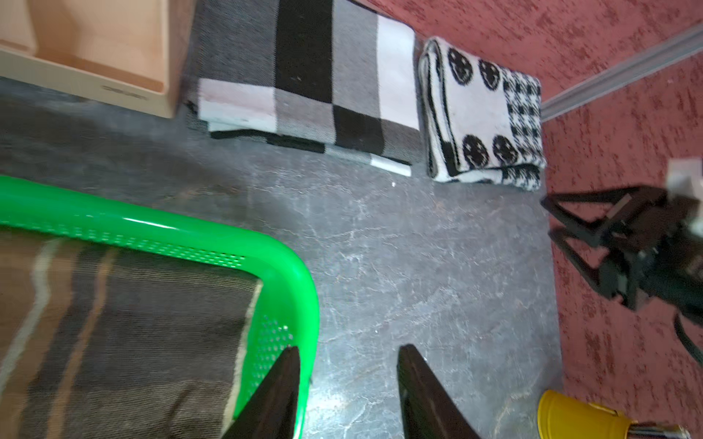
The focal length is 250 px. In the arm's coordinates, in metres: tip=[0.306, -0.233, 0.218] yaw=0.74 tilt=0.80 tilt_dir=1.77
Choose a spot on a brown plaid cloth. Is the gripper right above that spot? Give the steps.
Brown plaid cloth: at (123, 326)
Where the gripper would land: (269, 304)
Offset right in the picture ≈ -0.109 m
Offset up in the picture ≈ -0.009 m
Picture right, in the arm's axes = (cos(yaw), sin(yaw)) = (cos(0.74), sin(0.74)) = (0.738, 0.674)
Picture up, in the arm's axes = (-sin(yaw), cos(yaw)) = (-0.674, 0.738)
Move = offset right * picture right + offset up * picture up = -0.109 * (0.738, 0.674) + (-0.009) * (-0.674, 0.738) = (-0.074, -0.080) m
New position = tip + move = (0.306, -0.233) + (-0.074, -0.080) = (0.232, -0.313) m
Length of the move = sqrt((-0.074)^2 + (-0.080)^2) = 0.109 m
Lined up (within 0.02 m)? 0.109 >= 0.02, so no
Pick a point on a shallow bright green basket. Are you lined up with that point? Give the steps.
Shallow bright green basket: at (225, 241)
Where the gripper would land: (269, 304)
Offset right in the picture ≈ -0.044 m
Offset up in the picture ≈ 0.051 m
Picture right, in the arm's axes = (cos(yaw), sin(yaw)) = (cos(0.74), sin(0.74)) = (0.738, 0.674)
Picture up, in the arm's axes = (-sin(yaw), cos(yaw)) = (-0.674, 0.738)
Move = offset right * picture right + offset up * picture up = -0.044 * (0.738, 0.674) + 0.051 * (-0.674, 0.738) = (-0.067, 0.008) m
New position = tip + move = (0.306, -0.233) + (-0.067, 0.008) = (0.239, -0.225) m
Length of the move = sqrt((-0.067)^2 + 0.008^2) = 0.067 m
Lined up (within 0.02 m)? 0.067 >= 0.02, so no
